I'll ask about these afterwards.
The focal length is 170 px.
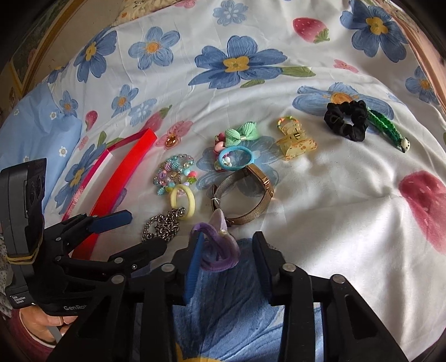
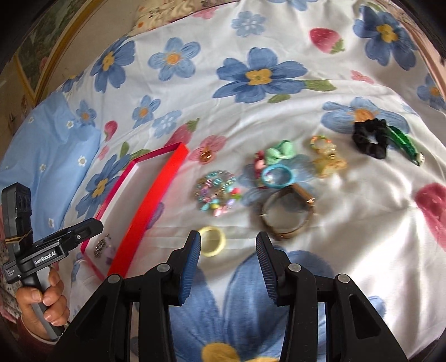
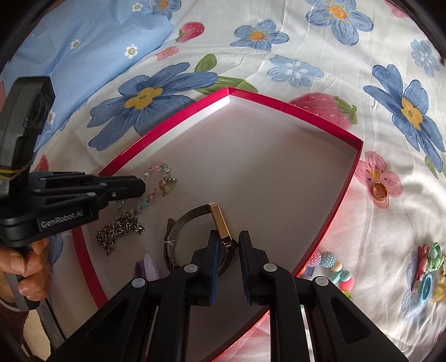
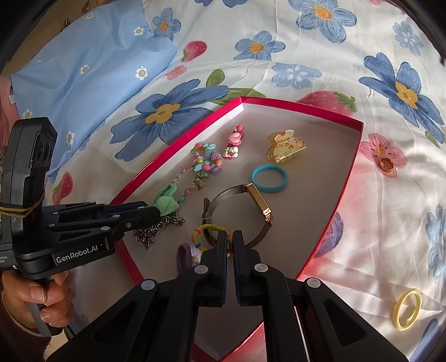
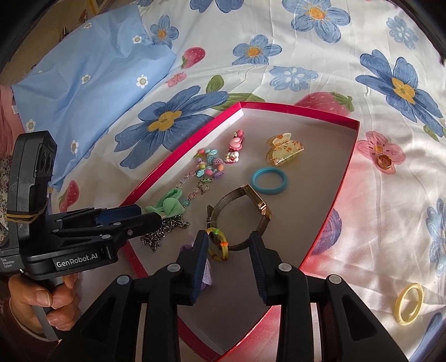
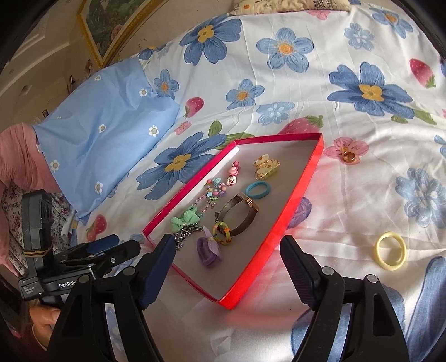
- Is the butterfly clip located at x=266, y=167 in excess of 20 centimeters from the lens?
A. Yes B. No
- A.
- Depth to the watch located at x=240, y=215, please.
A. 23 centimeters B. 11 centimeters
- A.
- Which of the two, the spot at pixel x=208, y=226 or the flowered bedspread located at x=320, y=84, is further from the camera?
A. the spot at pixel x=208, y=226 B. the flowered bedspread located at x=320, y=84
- B.
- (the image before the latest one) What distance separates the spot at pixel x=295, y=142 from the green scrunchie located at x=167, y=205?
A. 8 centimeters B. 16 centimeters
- B.
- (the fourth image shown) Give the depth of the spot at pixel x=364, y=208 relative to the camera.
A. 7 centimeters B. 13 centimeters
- B.
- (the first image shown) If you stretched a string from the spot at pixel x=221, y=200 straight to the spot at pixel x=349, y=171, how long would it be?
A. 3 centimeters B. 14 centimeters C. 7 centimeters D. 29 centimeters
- B.
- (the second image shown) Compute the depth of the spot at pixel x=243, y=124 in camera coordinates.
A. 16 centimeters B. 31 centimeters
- B.
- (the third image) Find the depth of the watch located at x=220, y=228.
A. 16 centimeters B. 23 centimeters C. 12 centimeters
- C.
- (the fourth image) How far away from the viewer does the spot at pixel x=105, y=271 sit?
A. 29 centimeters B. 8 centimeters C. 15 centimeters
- C.
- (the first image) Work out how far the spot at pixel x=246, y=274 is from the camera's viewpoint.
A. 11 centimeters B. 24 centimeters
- A.
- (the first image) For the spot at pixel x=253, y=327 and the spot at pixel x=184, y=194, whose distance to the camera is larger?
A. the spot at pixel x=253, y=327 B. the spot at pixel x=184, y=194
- B.
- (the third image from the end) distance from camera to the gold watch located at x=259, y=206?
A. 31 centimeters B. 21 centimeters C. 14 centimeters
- C.
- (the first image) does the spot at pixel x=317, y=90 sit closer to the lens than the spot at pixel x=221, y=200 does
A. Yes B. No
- B.
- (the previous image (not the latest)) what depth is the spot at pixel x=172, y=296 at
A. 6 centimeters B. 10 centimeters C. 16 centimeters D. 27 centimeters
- A.
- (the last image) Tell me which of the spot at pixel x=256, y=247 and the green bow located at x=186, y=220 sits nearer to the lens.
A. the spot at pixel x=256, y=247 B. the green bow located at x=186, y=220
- A.
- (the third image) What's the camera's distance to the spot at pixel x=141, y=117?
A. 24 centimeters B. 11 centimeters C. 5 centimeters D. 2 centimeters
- A.
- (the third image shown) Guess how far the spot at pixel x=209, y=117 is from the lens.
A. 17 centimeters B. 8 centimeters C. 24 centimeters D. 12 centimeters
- C.
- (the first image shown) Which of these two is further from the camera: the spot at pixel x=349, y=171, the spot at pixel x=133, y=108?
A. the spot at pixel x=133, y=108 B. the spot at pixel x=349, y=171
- A.
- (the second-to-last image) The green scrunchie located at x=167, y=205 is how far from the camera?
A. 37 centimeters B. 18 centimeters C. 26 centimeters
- B.
